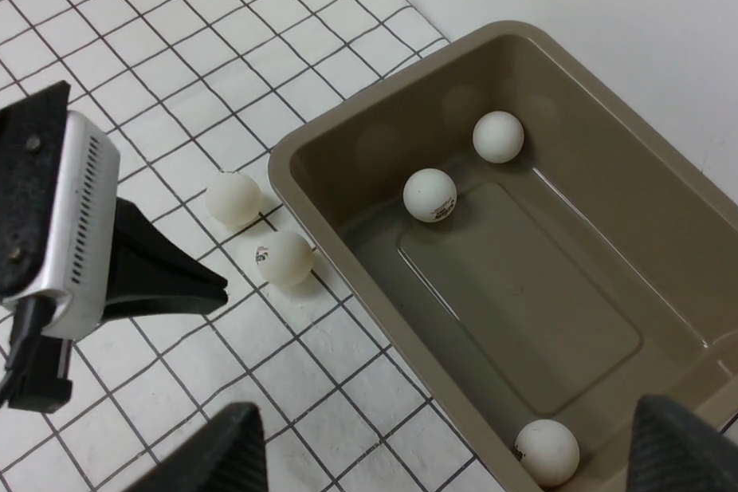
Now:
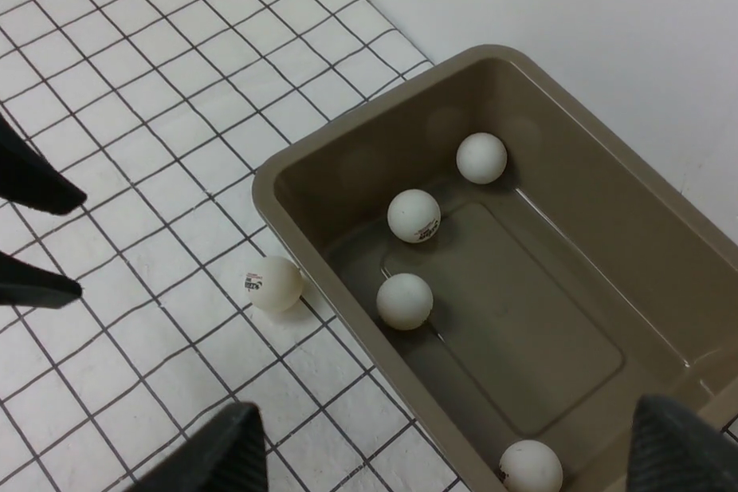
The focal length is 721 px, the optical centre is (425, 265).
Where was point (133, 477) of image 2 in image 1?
[152, 453]
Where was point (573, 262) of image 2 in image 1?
[590, 242]
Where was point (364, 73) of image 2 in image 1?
[379, 51]
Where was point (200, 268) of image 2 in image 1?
[216, 247]
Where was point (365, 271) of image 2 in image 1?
[381, 250]
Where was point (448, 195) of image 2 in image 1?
[464, 175]
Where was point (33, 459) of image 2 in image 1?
[52, 435]
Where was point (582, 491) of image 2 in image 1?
[599, 470]
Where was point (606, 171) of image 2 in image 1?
[625, 149]
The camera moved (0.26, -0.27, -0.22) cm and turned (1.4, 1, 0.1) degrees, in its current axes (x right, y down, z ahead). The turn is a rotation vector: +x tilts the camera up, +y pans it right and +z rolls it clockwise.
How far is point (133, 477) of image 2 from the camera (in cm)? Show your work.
Same point in image 1: (152, 453)
Lens distortion: small
Corrected for the turn = (152, 453) rotated by (-1.4, -1, -0.1) degrees = (136, 474)
Disparity in x = 136 − 133 = 3 px, too small to triangulate
Estimated depth ≈ 46.4 cm
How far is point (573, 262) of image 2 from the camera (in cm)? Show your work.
Same point in image 1: (590, 242)
Lens distortion: small
Corrected for the turn = (590, 242) rotated by (-1.4, -1, -0.1) degrees = (577, 259)
Disparity in x = 577 − 573 = 4 px, too small to triangulate
Estimated depth ≈ 56.2 cm
